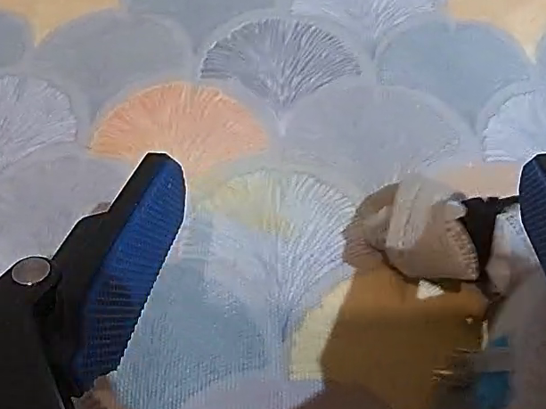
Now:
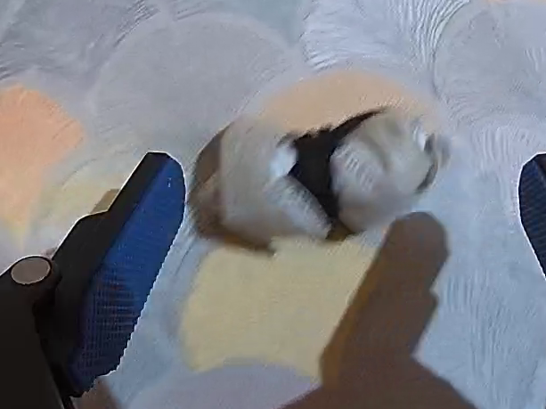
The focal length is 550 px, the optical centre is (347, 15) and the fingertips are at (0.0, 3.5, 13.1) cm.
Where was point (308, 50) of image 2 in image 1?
[486, 143]
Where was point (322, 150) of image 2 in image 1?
[489, 210]
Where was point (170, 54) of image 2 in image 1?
[365, 109]
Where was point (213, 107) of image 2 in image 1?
[391, 161]
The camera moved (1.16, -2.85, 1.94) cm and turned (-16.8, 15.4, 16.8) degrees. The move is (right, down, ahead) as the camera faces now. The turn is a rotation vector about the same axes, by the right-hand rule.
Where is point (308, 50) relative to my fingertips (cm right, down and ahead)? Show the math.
In image 1: (486, 143)
Lens distortion: small
Without the rotation = (486, 143) rotated by (16.8, -15.4, -16.8) degrees = (342, -43)
Disparity in y = -43 - 50 = -93 px
Pixels from centre = -43 - 15 = -58 px
Depth = (focal length · move down - pixels from centre · move ahead) / disparity = (550 · (-2.85) - (-58) · 1.94) / (-93) = (-1567.5 - (-112.52)) / (-93) = -1454.98 / (-93) = 15.6 cm
Right of the camera = (x - centre x) · depth / focal length = (308 - 347) · 15.6 / 550 = -1.1 cm
Down from the camera = (y - centre y) · depth / focal length = (50 - 15) · 15.6 / 550 = 1.0 cm
From the fingertips = (right, down, depth) - fingertips = (-1.1, 1.0, 15.6) - (0.0, 3.5, 13.1) = (-1.1, -2.5, 2.5) cm
Would closing now pinch that exact spot? no
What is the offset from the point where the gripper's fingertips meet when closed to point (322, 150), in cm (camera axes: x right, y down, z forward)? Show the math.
In image 1: (489, 210)
Lens distortion: noticeable, but triangulation still works here
Without the rotation = (489, 210) rotated by (16.8, -15.4, -16.8) degrees = (359, 15)
Disparity in y = 15 - 150 = -135 px
Pixels from centre = 15 - 15 = 0 px
Depth = (focal length · move down - pixels from centre · move ahead) / disparity = (550 · (-2.85) - 0 · 1.94) / (-135) = (-1567.5 - 0) / (-135) = -1567.5 / (-135) = 11.6 cm
Right of the camera = (x - centre x) · depth / focal length = (322 - 347) · 11.6 / 550 = -0.5 cm
Down from the camera = (y - centre y) · depth / focal length = (150 - 15) · 11.6 / 550 = 2.8 cm
From the fingertips = (right, down, depth) - fingertips = (-0.5, 2.8, 11.6) - (0.0, 3.5, 13.1) = (-0.5, -0.7, -1.5) cm
Would closing now pinch that exact spot? yes
